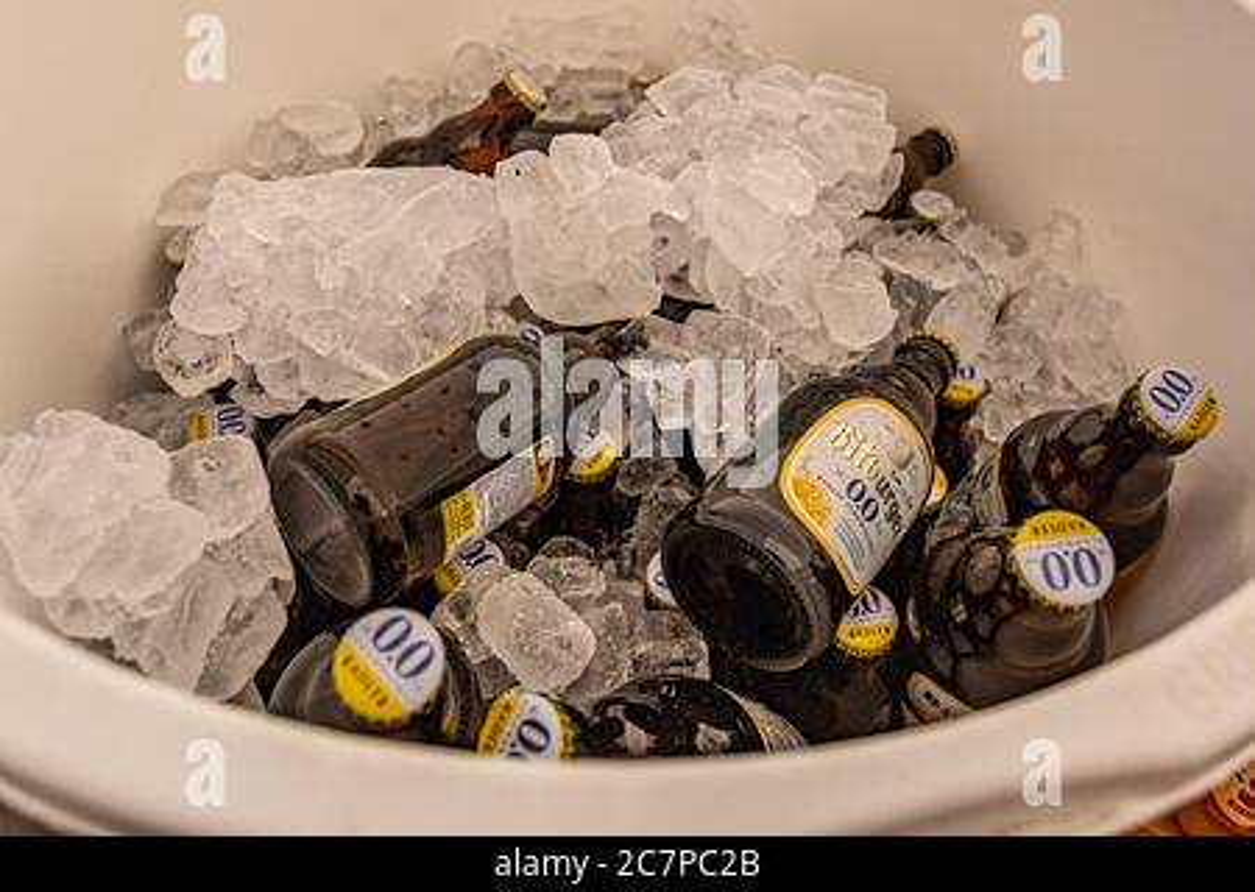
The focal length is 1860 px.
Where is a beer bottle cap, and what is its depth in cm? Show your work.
Pixel: (389, 667)
Edge pixels: (363, 723), (416, 614)
Size in pixels = sqrt((416 - 363)^2 + (723 - 614)^2) = 121 px
True size: about 3.2 cm
Distance from the camera = focal length * true size / size in pixels = 1860 * 3.2 / 121 = 49.2 cm
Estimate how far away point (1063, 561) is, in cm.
53.9
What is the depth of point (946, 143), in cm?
72.4
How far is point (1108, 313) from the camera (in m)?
0.67
